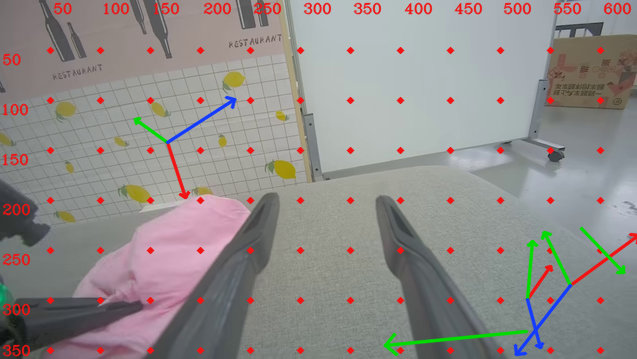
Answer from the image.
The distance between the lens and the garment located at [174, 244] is 24.9 centimeters.
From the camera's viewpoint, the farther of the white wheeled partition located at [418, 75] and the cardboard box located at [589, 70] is the cardboard box.
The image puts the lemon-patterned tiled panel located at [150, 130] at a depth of 85.8 centimeters.
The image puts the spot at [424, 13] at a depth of 93.8 centimeters.
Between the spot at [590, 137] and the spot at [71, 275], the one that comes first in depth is the spot at [71, 275].
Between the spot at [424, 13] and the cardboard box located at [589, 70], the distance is 159.1 centimeters.
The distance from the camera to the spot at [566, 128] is 144.1 centimeters.
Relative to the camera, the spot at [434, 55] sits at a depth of 100.6 centimeters.
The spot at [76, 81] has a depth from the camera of 76.5 centimeters.
